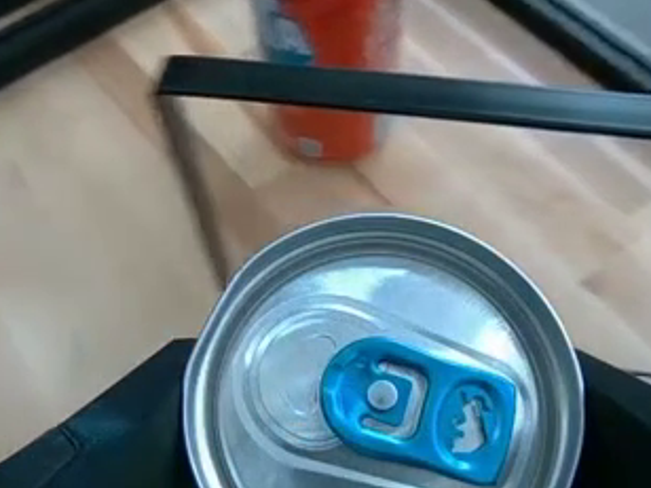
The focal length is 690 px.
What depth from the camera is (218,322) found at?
9.2 cm

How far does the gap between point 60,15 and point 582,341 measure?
33.3cm

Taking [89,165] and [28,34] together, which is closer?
[89,165]

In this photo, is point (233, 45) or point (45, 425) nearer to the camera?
point (45, 425)

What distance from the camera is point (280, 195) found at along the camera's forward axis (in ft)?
1.145

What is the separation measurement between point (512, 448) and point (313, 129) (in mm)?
255

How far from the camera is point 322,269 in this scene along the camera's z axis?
0.315 ft

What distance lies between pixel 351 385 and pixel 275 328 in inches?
0.50

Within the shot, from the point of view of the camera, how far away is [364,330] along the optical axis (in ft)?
0.303

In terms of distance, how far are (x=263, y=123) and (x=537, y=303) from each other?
0.972 ft

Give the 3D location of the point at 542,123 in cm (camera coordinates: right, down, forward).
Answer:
(4.4, -2.4, 13.9)

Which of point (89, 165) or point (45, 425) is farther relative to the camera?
point (89, 165)

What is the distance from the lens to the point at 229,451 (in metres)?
0.085

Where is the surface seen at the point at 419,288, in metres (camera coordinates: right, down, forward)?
(0.013, 0.006, 0.096)

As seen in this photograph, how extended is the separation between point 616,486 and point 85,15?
1.314 ft

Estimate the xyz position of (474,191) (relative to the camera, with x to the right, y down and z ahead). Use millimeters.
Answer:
(74, -26, 345)

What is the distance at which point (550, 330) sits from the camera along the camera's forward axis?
0.299 ft

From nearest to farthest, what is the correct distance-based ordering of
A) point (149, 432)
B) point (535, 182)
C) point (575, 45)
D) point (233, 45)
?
point (149, 432) < point (535, 182) < point (575, 45) < point (233, 45)

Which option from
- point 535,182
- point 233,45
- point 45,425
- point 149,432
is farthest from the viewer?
point 233,45

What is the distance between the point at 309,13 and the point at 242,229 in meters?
0.114

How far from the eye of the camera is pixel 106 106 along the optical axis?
0.385 metres

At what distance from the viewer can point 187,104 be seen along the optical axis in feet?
1.256

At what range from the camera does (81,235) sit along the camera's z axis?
34.2 centimetres
